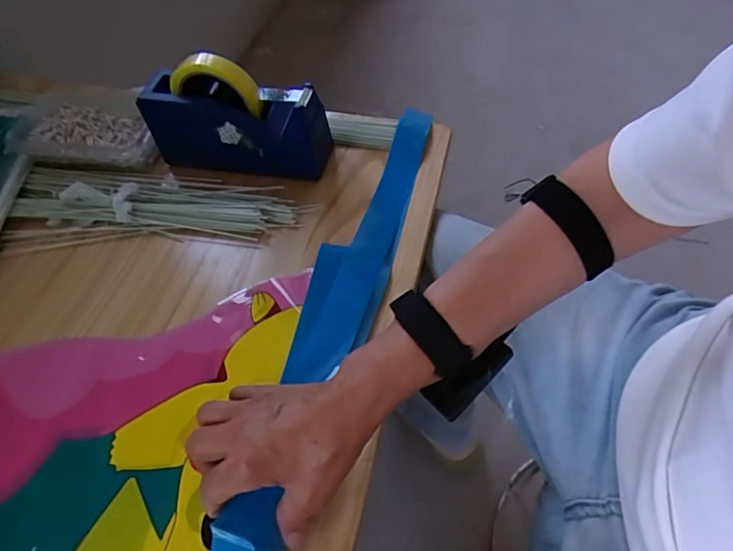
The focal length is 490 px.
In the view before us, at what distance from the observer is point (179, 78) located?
1.724 ft

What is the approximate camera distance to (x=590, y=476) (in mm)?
390

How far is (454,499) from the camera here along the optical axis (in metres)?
0.869

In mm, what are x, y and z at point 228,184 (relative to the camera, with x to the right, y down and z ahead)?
(-160, -106, 566)

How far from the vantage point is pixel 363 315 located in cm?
48.6

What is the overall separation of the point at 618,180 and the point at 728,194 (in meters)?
0.055

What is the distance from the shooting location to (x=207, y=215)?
1.796ft

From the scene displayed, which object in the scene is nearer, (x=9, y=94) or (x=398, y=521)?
(x=9, y=94)

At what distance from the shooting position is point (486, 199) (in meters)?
1.292

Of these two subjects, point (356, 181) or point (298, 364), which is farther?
point (356, 181)

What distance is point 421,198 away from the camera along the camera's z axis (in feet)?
1.826

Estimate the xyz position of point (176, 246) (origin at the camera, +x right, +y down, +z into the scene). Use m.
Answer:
(-0.210, -0.032, 0.549)

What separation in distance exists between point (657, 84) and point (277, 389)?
164.7 cm

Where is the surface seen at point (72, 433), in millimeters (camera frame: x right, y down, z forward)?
(-256, 137, 441)

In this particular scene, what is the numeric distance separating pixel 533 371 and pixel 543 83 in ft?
4.216

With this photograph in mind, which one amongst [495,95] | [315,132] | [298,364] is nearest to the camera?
[298,364]

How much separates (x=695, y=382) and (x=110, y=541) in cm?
43.8

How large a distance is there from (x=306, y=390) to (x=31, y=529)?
252 millimetres

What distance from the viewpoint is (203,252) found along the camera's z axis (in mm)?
548

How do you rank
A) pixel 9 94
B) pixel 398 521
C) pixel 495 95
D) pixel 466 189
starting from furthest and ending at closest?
1. pixel 495 95
2. pixel 466 189
3. pixel 398 521
4. pixel 9 94

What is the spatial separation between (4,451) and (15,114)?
1.551 ft

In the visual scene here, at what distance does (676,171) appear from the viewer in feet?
0.801

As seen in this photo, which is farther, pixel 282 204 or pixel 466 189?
pixel 466 189
